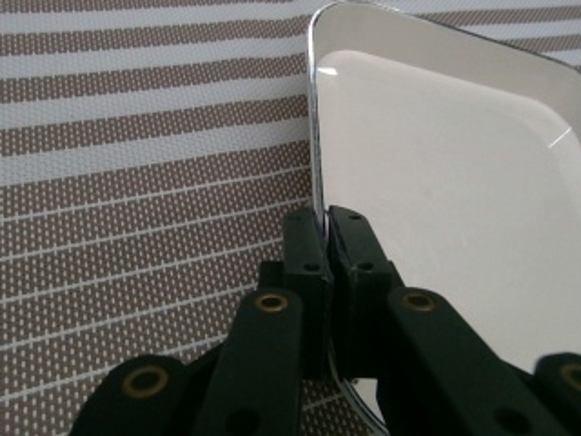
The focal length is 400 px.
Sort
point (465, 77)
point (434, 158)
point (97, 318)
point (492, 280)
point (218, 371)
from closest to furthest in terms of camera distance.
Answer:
point (218, 371), point (97, 318), point (492, 280), point (434, 158), point (465, 77)

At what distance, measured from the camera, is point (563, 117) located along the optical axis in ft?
0.62

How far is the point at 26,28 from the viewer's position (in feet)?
0.49

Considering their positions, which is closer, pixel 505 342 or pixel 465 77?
pixel 505 342

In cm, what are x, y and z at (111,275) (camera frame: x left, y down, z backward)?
(5.3, 1.7, -11.6)

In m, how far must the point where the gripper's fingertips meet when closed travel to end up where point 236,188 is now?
0.04

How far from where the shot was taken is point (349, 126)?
0.16 m

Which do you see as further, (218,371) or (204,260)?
(204,260)

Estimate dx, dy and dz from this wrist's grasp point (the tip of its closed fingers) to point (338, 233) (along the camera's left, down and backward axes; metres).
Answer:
(-0.004, -0.004, 0.022)

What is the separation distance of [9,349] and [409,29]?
0.19 m

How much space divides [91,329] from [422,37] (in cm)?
17.4

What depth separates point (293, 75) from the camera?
0.17 meters

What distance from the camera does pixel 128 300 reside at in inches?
4.49

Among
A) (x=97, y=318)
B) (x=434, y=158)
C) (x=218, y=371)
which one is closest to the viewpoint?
(x=218, y=371)

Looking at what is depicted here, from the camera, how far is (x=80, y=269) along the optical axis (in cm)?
11.5

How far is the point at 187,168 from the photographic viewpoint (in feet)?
0.45

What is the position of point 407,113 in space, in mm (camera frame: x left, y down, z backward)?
(-50, -45, -171)

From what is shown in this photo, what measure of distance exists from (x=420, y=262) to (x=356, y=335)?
60 mm

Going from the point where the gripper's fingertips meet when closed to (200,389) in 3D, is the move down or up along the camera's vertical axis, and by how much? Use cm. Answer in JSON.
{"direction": "down", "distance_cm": 2.0}

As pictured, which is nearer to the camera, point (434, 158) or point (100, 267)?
point (100, 267)

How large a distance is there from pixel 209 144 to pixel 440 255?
9.0cm

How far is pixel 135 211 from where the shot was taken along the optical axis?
126 millimetres

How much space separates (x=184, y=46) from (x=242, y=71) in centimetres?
2.7

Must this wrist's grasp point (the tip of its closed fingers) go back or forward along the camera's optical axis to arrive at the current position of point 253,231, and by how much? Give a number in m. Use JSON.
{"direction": "forward", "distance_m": 0.018}

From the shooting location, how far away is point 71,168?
0.13m

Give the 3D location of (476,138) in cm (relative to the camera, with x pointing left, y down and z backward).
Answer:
(-8.2, -3.5, -17.4)

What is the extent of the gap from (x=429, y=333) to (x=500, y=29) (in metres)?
0.22
